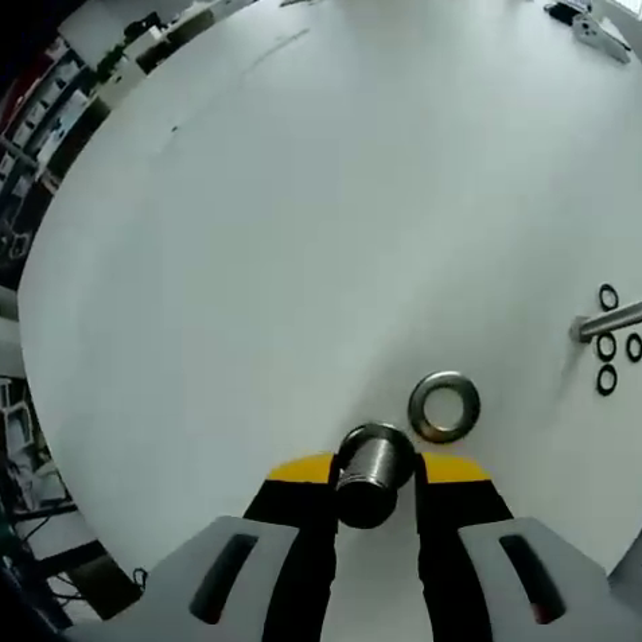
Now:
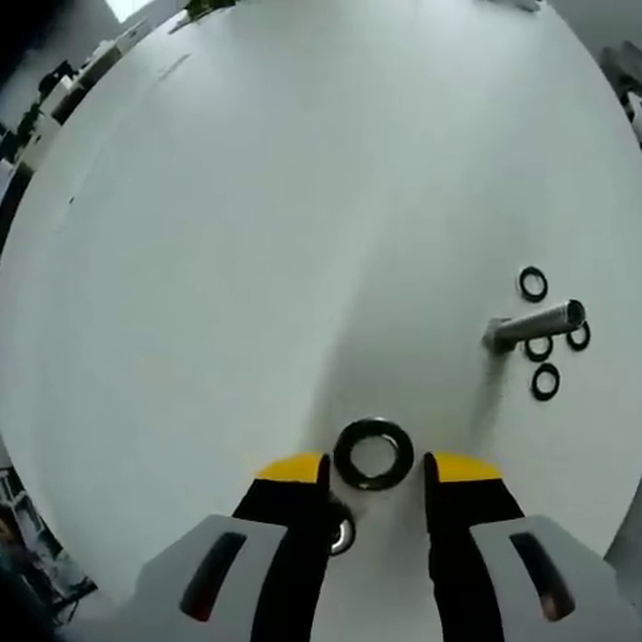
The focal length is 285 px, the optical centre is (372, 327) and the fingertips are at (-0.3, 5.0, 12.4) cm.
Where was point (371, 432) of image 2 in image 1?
[445, 384]
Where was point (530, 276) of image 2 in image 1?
[606, 291]
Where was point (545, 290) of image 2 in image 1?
[616, 303]
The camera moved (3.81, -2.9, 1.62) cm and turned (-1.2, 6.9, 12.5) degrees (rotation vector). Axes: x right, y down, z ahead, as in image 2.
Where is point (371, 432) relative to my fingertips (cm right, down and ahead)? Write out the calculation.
Same point in image 1: (445, 384)
Lens distortion: too large to triangulate
Estimated depth ≈ 12.6 cm
Right of the camera ≈ -0.1 cm
Down from the camera ≈ 4.9 cm
Offset = (right, down, depth) − fingertips = (-0.1, 4.9, 12.6) − (-0.3, 5.0, 12.4) = (0.2, -0.1, 0.2) cm
Would the fingertips close on that exact spot? yes
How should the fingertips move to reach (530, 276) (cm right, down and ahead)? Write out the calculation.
Same point in image 1: (606, 291)
Lens distortion: too large to triangulate
Estimated depth ≈ 13.3 cm
Right of the camera ≈ 8.4 cm
Down from the camera ≈ -2.7 cm
Offset = (right, down, depth) − fingertips = (8.4, -2.7, 13.3) − (-0.3, 5.0, 12.4) = (8.7, -7.7, 0.9) cm
Would the fingertips close on that exact spot? no
